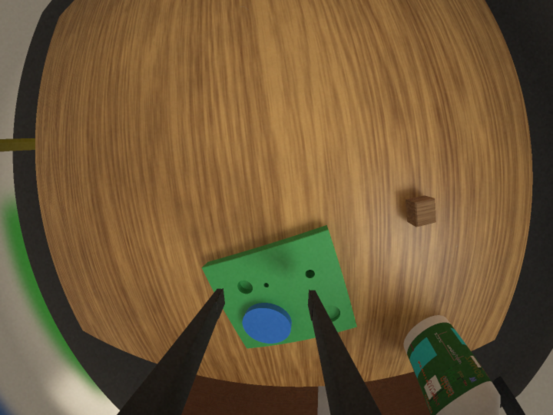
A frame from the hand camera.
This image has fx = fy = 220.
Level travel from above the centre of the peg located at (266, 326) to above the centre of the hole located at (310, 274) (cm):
7
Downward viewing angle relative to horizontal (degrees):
77
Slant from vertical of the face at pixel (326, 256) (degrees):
90
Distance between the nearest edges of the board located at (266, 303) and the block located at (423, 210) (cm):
7
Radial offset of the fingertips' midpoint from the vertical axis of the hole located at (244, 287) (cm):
3
